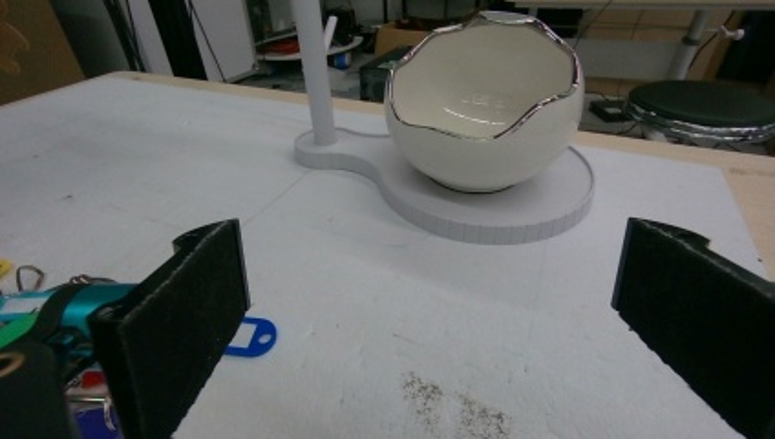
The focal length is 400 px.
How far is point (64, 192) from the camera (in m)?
0.333
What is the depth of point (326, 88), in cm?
33.6
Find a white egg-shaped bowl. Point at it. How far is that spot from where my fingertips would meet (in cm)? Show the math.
Where the fingertips would meet: pixel (418, 242), depth: about 11.2 cm
White egg-shaped bowl: pixel (485, 92), depth: about 31.5 cm
Ahead = object depth - fingertip depth = 31.5 - 11.2 = 20.3 cm
Right of the fingertips: about 6.9 cm
Down from the fingertips: about -10.7 cm
Straight-line distance = sqrt(ahead^2 + right^2 + down^2) = sqrt(20.3^2 + 6.9^2 + (-10.7)^2) = 24.0 cm
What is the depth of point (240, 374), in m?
0.191
